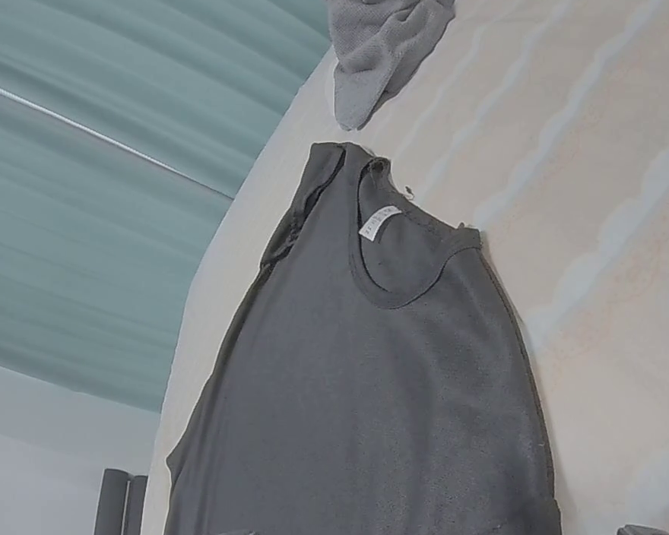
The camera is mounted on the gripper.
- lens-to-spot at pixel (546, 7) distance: 0.242 m
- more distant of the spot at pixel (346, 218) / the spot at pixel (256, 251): the spot at pixel (256, 251)
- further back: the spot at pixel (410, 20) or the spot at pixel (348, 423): the spot at pixel (410, 20)
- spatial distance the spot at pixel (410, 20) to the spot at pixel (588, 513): 0.442 m
